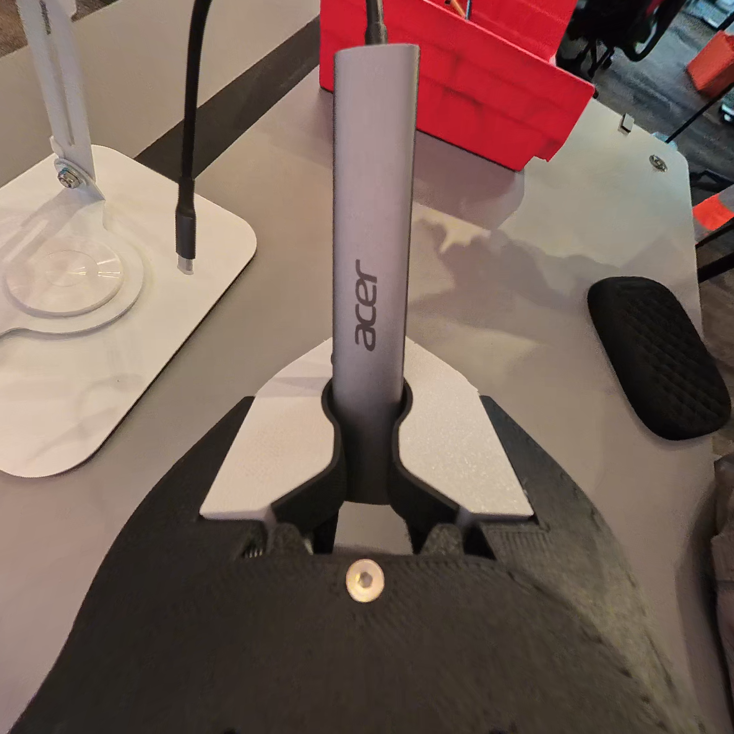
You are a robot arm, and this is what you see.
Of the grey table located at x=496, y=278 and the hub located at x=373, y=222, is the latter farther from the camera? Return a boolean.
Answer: False
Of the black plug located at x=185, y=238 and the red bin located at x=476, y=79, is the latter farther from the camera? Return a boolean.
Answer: True
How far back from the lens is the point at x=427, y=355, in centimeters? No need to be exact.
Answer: 11 cm.
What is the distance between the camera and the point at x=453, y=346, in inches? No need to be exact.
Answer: 11 in.
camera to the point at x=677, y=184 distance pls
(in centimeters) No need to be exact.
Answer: 50 cm.
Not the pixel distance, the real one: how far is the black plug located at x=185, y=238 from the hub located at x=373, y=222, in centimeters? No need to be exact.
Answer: 12 cm.
